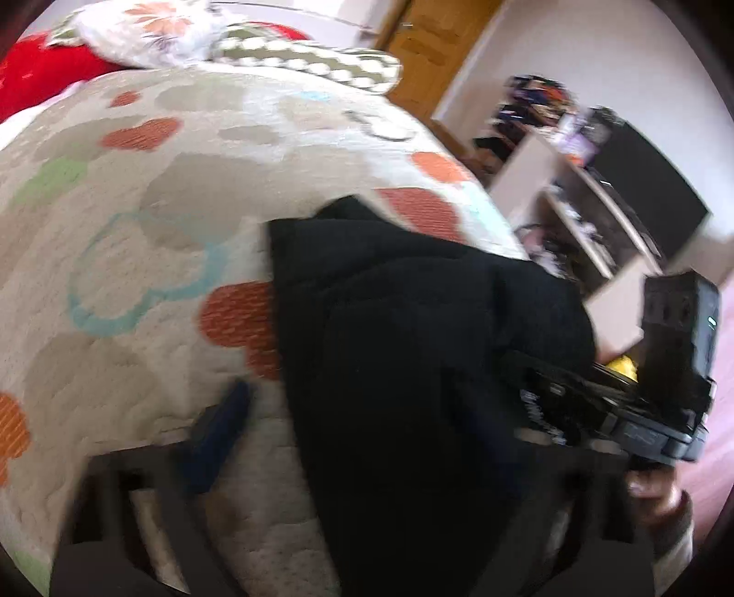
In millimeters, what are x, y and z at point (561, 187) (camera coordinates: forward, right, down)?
(1142, 1137, -615)

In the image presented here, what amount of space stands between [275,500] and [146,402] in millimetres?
67

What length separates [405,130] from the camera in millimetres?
381

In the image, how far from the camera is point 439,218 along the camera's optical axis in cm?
25.0

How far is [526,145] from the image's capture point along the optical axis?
3.911ft

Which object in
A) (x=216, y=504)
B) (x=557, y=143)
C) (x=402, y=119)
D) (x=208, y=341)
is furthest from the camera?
(x=557, y=143)

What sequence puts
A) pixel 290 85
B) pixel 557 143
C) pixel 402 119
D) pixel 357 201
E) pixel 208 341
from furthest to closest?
1. pixel 557 143
2. pixel 402 119
3. pixel 290 85
4. pixel 357 201
5. pixel 208 341

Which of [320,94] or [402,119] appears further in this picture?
[402,119]

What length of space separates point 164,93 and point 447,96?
313.8cm

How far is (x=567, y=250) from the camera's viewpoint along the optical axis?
48.32 inches

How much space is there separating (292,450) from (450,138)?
9.942ft

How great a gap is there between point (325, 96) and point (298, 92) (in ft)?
0.160

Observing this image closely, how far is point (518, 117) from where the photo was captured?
1.439 metres

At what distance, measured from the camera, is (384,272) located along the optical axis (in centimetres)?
11.8

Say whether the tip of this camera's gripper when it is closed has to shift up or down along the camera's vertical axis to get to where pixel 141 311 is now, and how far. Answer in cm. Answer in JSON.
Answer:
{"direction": "up", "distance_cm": 2.9}

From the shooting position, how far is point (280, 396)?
0.117m

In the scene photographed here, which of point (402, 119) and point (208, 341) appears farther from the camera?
point (402, 119)

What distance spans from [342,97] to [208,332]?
19.28 inches

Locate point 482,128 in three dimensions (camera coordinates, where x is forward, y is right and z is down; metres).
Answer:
(2.074, 1.197, -1.596)

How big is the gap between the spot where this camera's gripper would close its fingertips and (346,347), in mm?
33

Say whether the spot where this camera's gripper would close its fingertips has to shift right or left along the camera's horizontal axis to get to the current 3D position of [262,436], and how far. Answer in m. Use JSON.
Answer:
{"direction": "left", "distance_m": 0.037}

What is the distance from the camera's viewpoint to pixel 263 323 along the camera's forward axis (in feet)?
0.438

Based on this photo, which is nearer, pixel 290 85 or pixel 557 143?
pixel 290 85

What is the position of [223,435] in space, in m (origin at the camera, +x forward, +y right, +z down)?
(0.080, -0.044, 0.045)

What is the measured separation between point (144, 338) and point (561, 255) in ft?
5.428

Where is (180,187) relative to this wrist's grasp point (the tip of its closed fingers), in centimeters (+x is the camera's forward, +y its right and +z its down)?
(3.3, -12.4, -11.6)

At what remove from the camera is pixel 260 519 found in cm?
8.2
